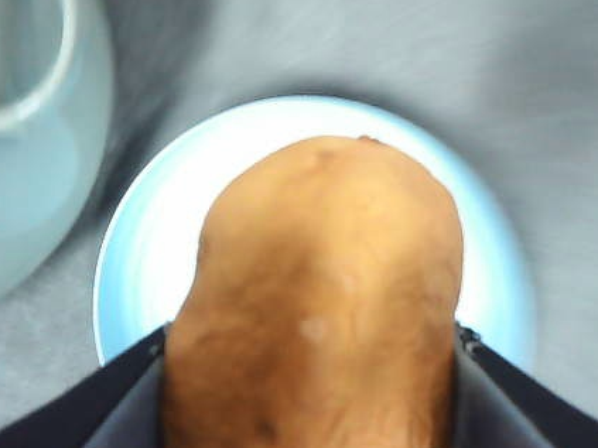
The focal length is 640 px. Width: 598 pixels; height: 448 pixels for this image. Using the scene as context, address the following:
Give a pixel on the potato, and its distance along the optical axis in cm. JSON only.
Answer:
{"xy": [314, 332], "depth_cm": 9.7}

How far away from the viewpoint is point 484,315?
28.9cm

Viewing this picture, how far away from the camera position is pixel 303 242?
0.334ft

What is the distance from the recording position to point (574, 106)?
28.5 centimetres

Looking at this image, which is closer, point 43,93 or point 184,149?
point 43,93

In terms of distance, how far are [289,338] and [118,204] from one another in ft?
0.813

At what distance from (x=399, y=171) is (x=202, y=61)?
226 mm

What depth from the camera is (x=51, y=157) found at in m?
0.260

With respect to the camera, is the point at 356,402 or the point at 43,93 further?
the point at 43,93

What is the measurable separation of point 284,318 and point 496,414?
36mm

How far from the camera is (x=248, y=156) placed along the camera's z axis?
30.1 centimetres

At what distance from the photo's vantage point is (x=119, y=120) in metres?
0.325

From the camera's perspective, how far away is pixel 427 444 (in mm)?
103

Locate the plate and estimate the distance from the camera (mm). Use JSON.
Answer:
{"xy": [151, 235], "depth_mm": 309}

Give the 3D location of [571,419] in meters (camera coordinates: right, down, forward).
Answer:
(0.040, 0.028, 0.092)

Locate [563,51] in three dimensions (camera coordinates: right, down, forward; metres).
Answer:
(0.119, -0.078, 0.286)

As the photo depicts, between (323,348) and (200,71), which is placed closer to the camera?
(323,348)

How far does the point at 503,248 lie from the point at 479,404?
0.186 m

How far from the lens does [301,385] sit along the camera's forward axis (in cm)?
9.6
